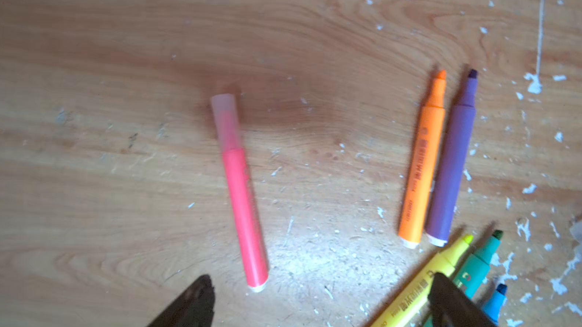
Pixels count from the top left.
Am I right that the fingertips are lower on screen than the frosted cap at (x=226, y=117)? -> Yes.
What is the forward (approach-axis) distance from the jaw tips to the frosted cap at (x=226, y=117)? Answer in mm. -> About 98 millimetres, forward only.
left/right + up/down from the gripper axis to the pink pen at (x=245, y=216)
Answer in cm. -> The sideways and vertical offset from the gripper's axis to the pink pen at (x=245, y=216) is 5.0 centimetres left and 3.2 centimetres down.
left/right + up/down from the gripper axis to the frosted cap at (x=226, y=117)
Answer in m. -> The gripper should go 0.061 metres left and 0.028 metres up.
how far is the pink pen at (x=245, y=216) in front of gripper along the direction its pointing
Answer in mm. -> 73 millimetres in the pointing direction.
